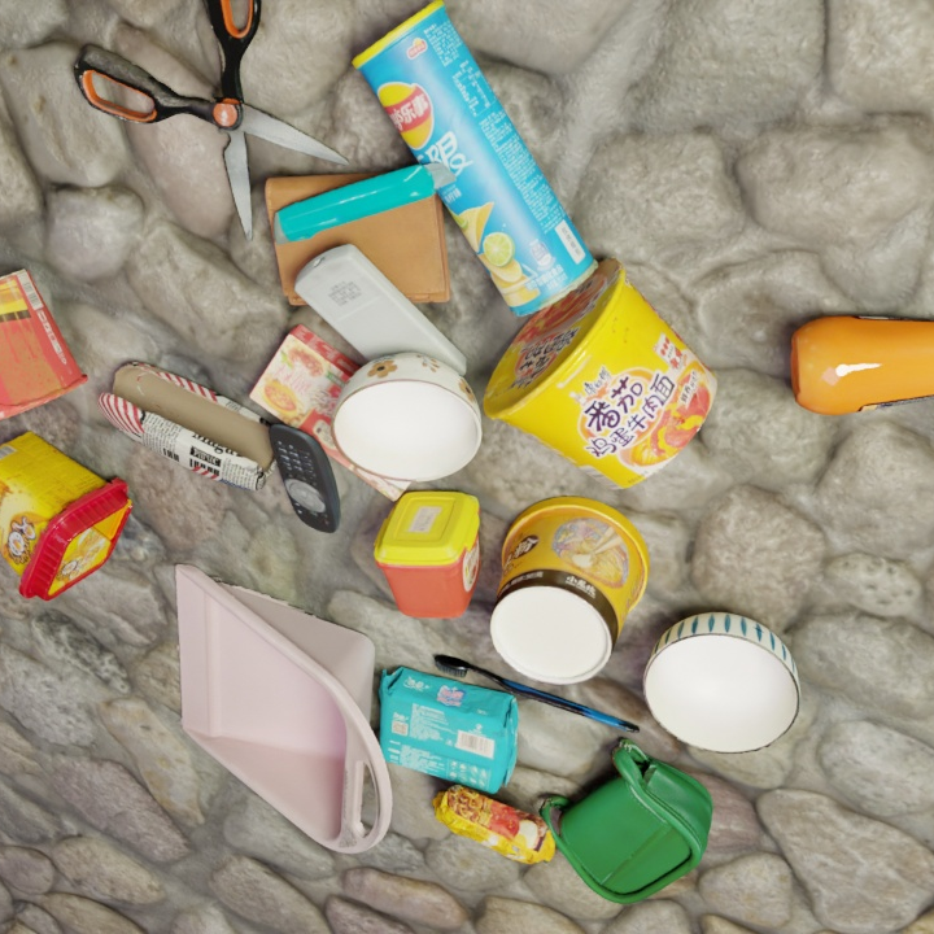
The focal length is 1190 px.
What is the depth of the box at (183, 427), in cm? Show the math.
Edge pixels: (102, 393), (268, 476)
Real size ~ 15.9 cm
Size in the image = sqrt((268 - 102)**2 + (476 - 393)**2) = 186 px
Depth = focal length * real size / size in the image = 1190 * 15.9 / 186 = 101.7 cm
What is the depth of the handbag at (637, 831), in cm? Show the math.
Edge pixels: (577, 874), (697, 780)
Real size ~ 13.7 cm
Size in the image = sqrt((697 - 577)**2 + (874 - 780)**2) = 152 px
Depth = focal length * real size / size in the image = 1190 * 13.7 / 152 = 107.3 cm
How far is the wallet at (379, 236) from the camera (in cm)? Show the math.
Edge pixels: (272, 236), (445, 236)
Real size ~ 13.0 cm
Size in the image = 445 - 272 = 173 px
Depth = focal length * real size / size in the image = 1190 * 13.0 / 173 = 89.4 cm
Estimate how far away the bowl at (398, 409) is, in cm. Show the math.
Edge pixels: (333, 417), (482, 417)
Real size ~ 11.4 cm
Size in the image = 482 - 333 = 149 px
Depth = focal length * real size / size in the image = 1190 * 11.4 / 149 = 91.0 cm
